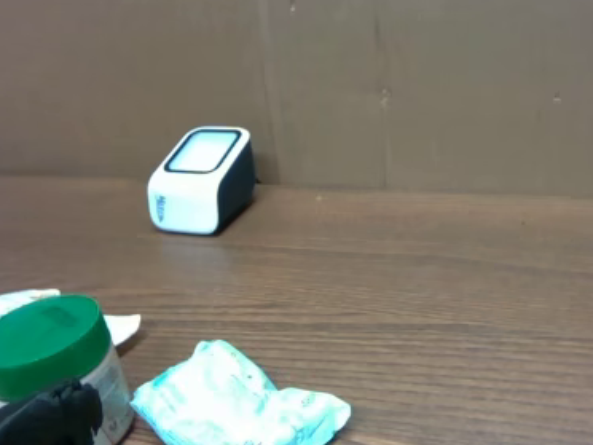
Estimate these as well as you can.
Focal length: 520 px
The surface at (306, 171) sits 0.682 m from the camera.
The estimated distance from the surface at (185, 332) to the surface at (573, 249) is 0.358 m.
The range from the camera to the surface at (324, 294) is 0.454 m.
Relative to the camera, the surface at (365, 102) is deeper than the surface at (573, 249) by 0.147 m.
